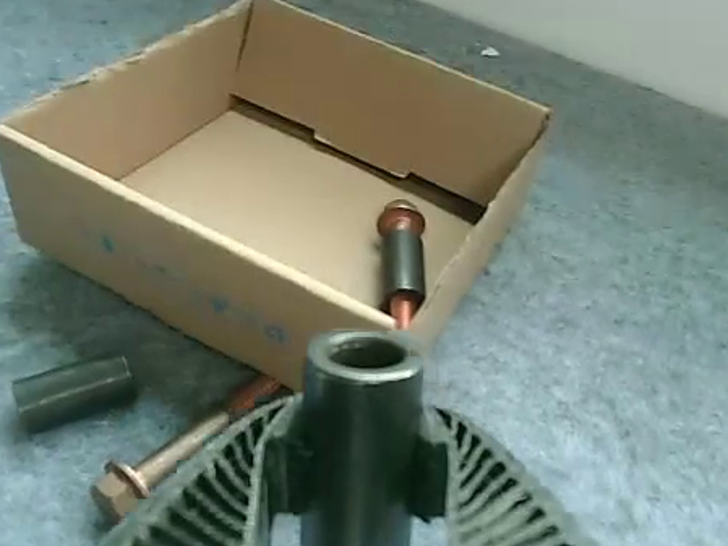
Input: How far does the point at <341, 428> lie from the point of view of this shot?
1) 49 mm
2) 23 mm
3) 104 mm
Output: 3) 104 mm
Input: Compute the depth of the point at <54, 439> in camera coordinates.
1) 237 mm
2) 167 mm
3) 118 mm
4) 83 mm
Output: 1) 237 mm
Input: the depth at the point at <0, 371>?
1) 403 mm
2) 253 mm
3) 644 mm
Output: 2) 253 mm
